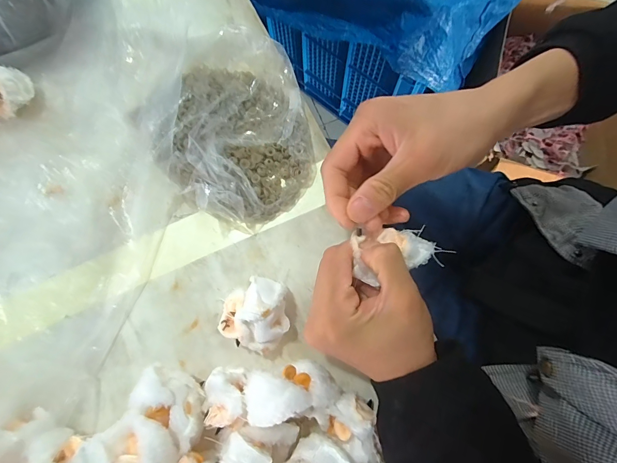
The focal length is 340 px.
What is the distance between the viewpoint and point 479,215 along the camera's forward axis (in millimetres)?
445

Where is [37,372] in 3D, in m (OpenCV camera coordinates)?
(-0.239, 0.125, 0.294)

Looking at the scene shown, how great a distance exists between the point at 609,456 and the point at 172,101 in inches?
17.82

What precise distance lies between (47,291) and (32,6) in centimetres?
28.4

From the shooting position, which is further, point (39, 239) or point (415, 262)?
point (39, 239)

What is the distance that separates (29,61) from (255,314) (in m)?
0.37

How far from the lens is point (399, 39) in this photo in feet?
2.21

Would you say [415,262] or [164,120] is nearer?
[415,262]

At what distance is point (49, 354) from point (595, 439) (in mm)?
441

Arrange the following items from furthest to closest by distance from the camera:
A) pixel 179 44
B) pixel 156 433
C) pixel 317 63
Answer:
1. pixel 317 63
2. pixel 179 44
3. pixel 156 433

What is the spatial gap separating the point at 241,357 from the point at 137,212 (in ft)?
0.56

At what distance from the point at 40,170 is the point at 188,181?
15.6cm

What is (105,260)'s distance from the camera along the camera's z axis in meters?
0.31

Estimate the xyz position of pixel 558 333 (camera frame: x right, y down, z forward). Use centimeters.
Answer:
(24.8, 10.2, 33.5)

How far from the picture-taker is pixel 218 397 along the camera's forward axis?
25.3 centimetres

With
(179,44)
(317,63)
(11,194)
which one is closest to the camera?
(11,194)

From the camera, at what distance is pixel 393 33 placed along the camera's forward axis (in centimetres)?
68.3

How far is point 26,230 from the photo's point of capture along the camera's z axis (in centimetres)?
32.0

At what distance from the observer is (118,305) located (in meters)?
0.31

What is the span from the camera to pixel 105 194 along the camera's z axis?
32.5cm

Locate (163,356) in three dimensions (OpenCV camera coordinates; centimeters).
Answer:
(-12.8, 11.0, 29.4)

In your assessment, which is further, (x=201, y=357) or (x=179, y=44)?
(x=179, y=44)

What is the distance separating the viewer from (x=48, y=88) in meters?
0.36
